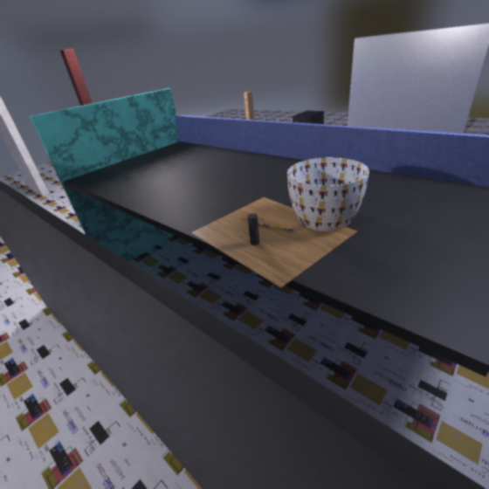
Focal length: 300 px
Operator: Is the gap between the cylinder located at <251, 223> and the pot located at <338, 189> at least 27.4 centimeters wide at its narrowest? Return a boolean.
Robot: False
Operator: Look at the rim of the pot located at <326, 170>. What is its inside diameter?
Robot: 22.2 centimeters.
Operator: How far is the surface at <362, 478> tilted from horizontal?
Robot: 90 deg.
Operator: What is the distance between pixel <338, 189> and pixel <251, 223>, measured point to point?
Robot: 24.1 centimeters.
